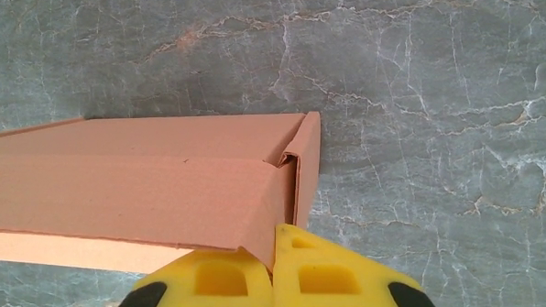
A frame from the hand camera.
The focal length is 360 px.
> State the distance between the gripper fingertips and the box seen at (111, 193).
45 mm.
